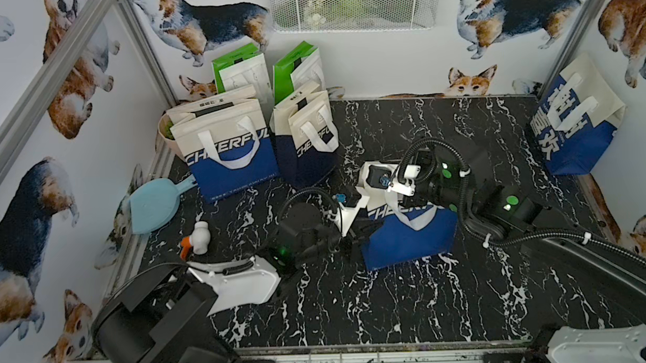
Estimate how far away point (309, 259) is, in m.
0.720
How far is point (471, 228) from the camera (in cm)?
55.4
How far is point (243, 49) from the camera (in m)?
0.973
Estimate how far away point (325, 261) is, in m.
0.907
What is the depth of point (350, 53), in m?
1.162
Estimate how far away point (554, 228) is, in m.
0.508
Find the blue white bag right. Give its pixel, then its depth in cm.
(572, 112), 96.7 cm
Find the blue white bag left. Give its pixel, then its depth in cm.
(224, 140), 90.4 cm
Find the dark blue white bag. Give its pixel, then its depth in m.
(306, 145), 0.901 m
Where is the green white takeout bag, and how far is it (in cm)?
(244, 69), 96.6 cm
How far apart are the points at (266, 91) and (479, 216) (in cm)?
66.7
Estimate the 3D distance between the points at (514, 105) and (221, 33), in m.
0.907
